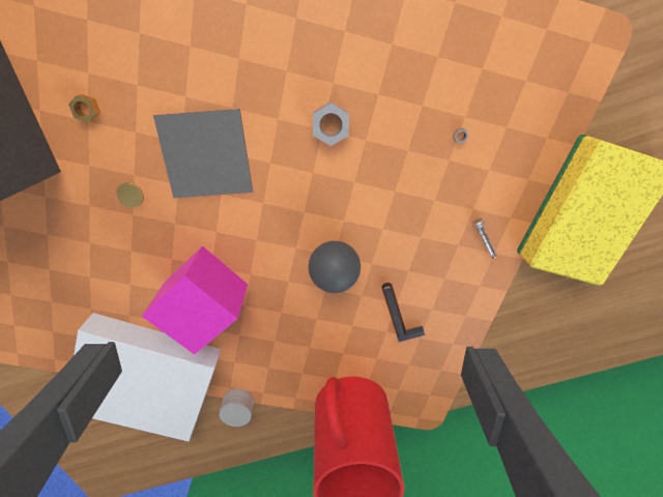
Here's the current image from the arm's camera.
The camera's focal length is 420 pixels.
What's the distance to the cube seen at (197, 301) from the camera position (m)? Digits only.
0.314
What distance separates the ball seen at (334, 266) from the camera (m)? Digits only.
0.316
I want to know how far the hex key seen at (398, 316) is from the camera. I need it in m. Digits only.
0.376
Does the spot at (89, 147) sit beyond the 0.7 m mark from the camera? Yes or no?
No.
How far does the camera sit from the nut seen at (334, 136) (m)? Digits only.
0.301
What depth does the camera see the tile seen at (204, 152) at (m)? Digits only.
0.314
